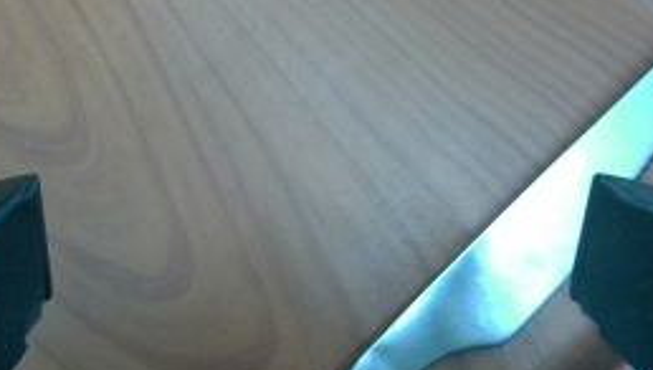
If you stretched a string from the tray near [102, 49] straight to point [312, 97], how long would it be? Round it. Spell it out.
Six centimetres
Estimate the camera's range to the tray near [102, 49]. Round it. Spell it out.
Fifteen centimetres
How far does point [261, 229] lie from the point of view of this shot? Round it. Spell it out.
Fourteen centimetres
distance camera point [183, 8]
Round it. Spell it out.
Fifteen centimetres
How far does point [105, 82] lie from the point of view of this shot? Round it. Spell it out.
Fourteen centimetres
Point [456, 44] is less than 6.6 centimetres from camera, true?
No
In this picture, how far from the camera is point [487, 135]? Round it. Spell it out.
Fourteen centimetres
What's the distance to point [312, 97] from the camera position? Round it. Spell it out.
Fourteen centimetres
